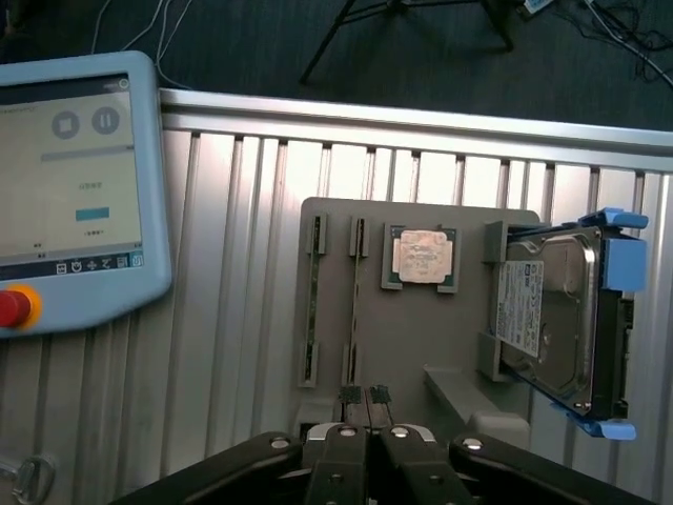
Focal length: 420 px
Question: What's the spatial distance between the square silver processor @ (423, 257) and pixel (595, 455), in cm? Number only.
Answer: 23.5

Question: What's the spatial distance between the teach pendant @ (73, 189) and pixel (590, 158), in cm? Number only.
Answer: 44.9

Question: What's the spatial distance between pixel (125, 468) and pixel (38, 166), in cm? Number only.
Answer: 27.6

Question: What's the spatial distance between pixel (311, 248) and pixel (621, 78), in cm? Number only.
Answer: 130.5

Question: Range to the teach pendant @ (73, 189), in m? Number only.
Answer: 0.345

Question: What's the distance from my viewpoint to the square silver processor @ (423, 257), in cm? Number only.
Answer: 34.5

